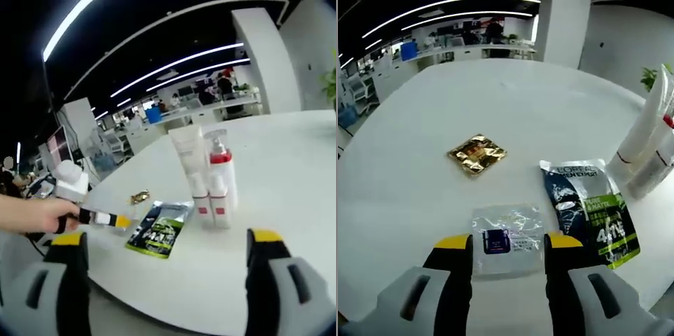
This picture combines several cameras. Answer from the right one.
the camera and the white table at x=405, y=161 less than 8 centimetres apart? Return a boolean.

false

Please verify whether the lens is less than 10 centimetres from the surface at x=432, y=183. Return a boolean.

false

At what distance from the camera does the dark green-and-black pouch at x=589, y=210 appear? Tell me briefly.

15.3 centimetres from the camera.

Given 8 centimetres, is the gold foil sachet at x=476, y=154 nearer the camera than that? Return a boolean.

false

